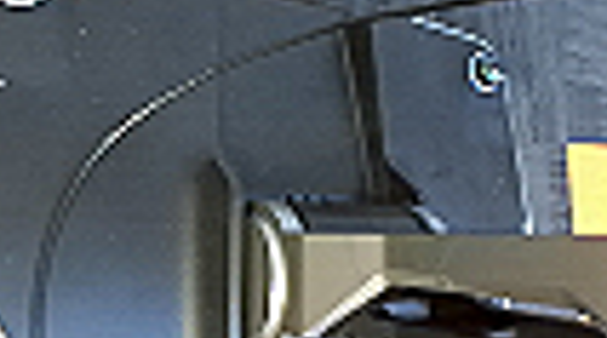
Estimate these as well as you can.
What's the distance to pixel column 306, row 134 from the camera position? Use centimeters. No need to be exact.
55cm from the camera.
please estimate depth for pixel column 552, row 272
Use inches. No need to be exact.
Looks like 9in.
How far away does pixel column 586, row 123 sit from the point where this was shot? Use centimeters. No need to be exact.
Around 125cm.
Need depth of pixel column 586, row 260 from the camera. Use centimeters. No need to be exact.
About 22cm.
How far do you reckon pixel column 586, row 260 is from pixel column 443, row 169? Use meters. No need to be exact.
Roughly 0.39m.
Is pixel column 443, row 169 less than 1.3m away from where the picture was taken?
yes
